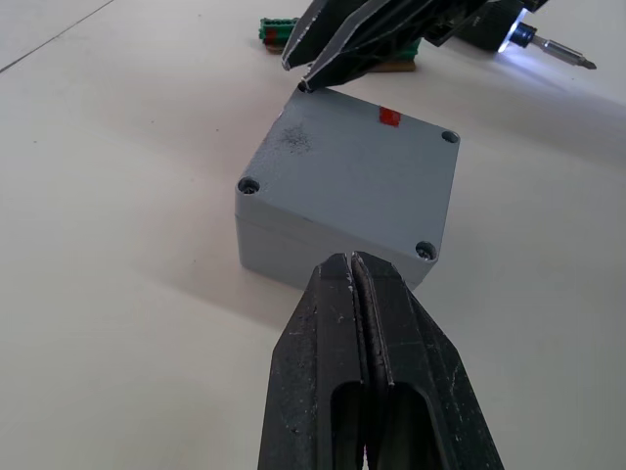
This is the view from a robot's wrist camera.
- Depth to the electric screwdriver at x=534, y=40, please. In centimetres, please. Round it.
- 29 centimetres
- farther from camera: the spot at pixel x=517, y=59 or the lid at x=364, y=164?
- The spot at pixel x=517, y=59
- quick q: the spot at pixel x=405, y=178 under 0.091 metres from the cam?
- No
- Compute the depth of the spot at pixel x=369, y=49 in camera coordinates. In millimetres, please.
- 165 millimetres
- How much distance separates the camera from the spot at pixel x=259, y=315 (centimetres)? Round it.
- 16 centimetres
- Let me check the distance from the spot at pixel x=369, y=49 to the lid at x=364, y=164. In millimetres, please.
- 57 millimetres
